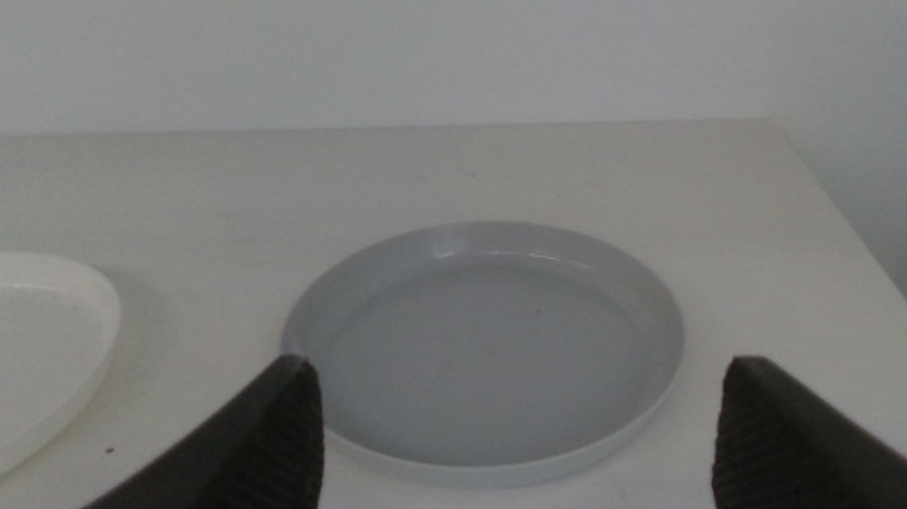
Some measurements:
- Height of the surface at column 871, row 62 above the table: 4.2 cm
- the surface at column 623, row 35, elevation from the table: 7.0 cm
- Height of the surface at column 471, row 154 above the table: 0.0 cm
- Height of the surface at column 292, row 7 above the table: 9.9 cm
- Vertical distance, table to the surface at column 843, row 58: 4.6 cm
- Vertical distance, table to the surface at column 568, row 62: 5.0 cm
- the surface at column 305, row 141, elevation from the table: 0.0 cm
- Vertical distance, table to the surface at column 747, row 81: 3.1 cm
